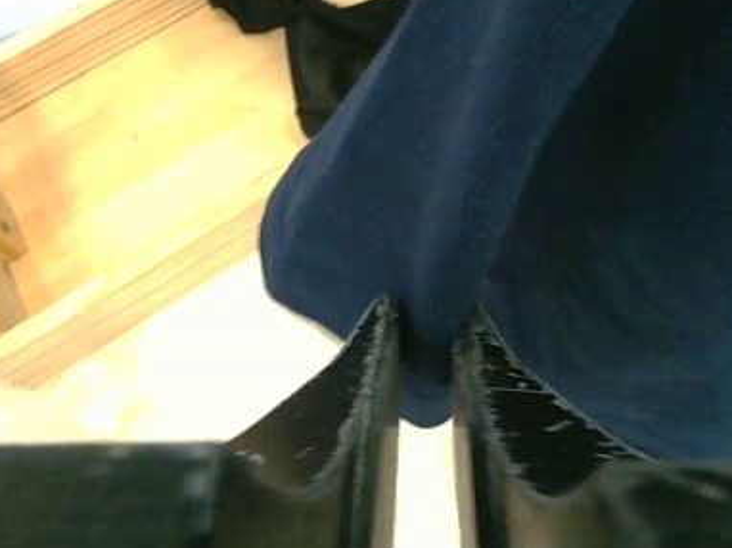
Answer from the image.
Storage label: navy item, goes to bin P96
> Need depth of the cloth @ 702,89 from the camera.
Approximately 13.3 centimetres
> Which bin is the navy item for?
P96
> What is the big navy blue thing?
a piece of fabric
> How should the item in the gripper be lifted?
slowly, so it doesn't slip or snag
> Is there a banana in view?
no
